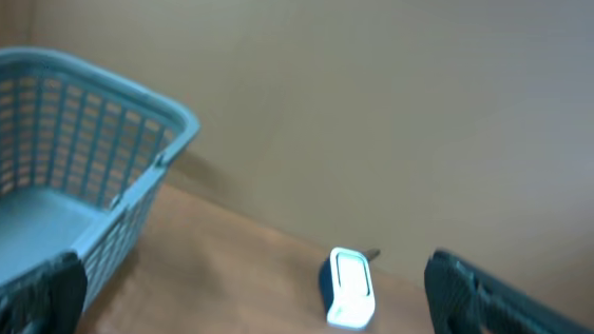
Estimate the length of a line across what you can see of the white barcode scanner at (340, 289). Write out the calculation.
True size ≈ 9.9 cm
Endpoints: (321, 293), (371, 284)
Size in pixels = sqrt((371 - 321)^2 + (293 - 284)^2) = 51 px
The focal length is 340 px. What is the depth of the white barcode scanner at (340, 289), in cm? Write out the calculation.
Distance = focal length * true size / size in pixels = 340 * 9.9 / 51 = 66.0 cm
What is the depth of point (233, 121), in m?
0.708
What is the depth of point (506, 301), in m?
0.066
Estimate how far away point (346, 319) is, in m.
0.626
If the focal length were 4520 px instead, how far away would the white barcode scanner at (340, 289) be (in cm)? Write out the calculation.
Distance = focal length * true size / size in pixels = 4520 * 9.9 / 51 = 877.4 cm
